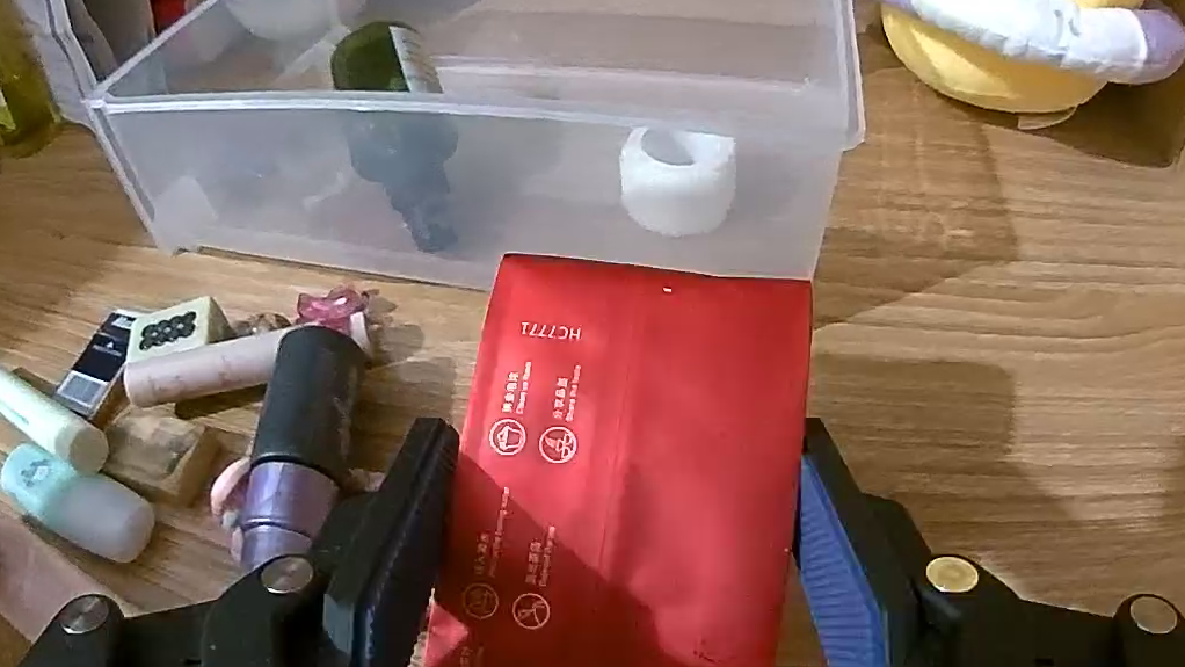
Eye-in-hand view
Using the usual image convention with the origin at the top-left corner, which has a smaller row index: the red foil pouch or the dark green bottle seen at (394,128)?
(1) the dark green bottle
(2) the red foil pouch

(1)

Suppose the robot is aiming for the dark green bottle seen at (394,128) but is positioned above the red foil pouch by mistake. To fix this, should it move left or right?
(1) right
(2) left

(2)

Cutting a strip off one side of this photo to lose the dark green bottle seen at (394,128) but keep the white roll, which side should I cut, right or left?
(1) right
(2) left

(2)

